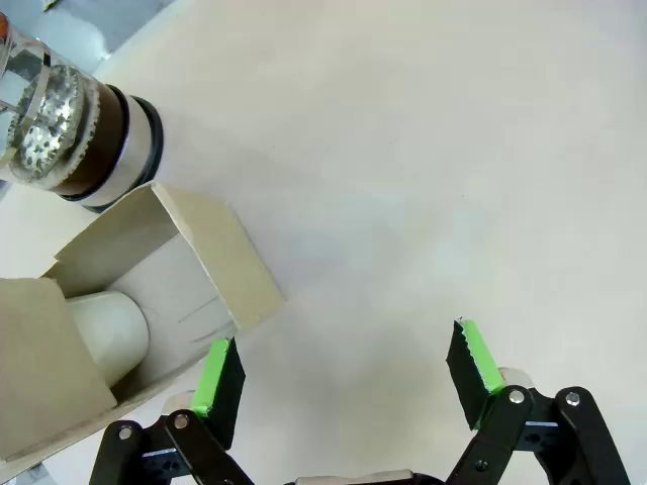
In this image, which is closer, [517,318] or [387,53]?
[517,318]

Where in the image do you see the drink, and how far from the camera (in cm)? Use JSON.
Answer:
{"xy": [93, 136], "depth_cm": 19.3}

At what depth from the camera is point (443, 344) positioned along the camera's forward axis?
0.739 ft

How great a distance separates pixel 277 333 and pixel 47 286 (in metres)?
0.149

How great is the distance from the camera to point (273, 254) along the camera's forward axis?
0.243 metres

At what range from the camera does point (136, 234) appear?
21.2 centimetres

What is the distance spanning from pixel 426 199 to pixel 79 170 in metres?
0.228

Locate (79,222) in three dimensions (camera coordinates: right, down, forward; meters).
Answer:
(-0.210, -0.022, 0.268)

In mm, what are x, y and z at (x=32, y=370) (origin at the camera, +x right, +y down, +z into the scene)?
(-131, 55, 121)

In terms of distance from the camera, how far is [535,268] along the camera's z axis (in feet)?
0.719

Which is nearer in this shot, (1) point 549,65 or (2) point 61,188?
(2) point 61,188

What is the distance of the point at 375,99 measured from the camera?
9.44 inches

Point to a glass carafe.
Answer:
[47,122]

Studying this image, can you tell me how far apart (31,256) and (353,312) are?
306 mm

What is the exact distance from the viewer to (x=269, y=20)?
10.03 inches

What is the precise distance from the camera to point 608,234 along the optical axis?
8.34 inches

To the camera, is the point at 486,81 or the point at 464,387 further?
the point at 486,81

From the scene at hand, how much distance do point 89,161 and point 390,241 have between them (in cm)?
20.4

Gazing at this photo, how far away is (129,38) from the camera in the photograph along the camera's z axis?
0.900ft

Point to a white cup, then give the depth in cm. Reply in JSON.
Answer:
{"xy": [106, 328], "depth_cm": 20.5}

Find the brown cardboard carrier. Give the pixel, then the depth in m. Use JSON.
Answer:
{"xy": [216, 265], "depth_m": 0.172}
